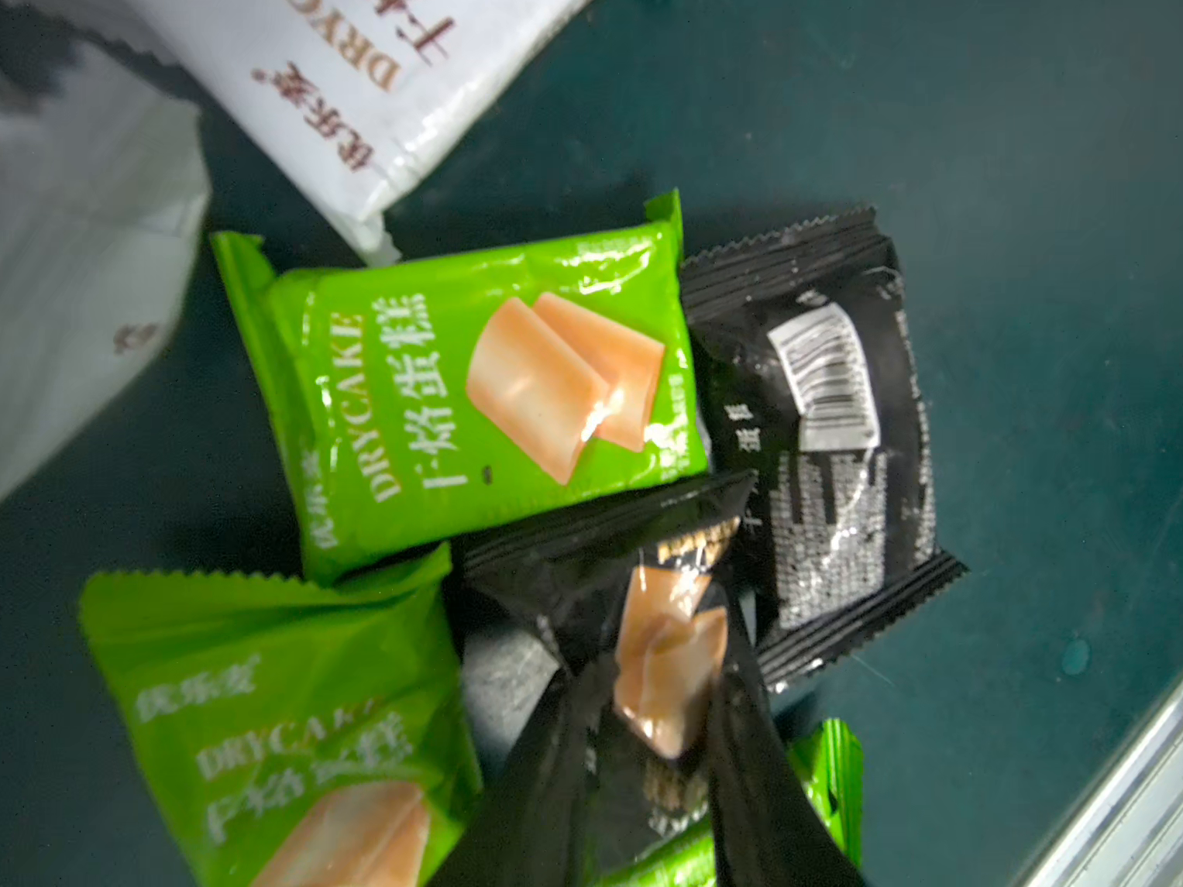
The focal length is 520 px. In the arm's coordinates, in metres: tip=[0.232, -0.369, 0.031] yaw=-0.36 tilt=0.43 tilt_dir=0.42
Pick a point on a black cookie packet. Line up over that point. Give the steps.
Black cookie packet: pixel (672, 648)
Going straight down, the gripper lands at: (653, 704)
Offset right in the image ≈ 0.001 m
Offset up in the image ≈ 0.015 m
Image right, in the arm's axes = (cos(yaw), sin(yaw)) = (cos(-0.36), sin(-0.36)) = (0.936, -0.352)
Image up, in the arm's axes = (-sin(yaw), cos(yaw)) = (0.352, 0.936)
Move = offset right × image right + offset up × image up = 0.001 × (0.936, -0.352) + 0.015 × (0.352, 0.936) = (0.006, 0.014) m
New position = tip + move = (0.232, -0.369) + (0.006, 0.014) = (0.238, -0.355) m
Distance to move = √(0.006² + 0.014²) = 0.015 m
Lined up before moving (within 0.02 m)? 0.015 < 0.02, so yes
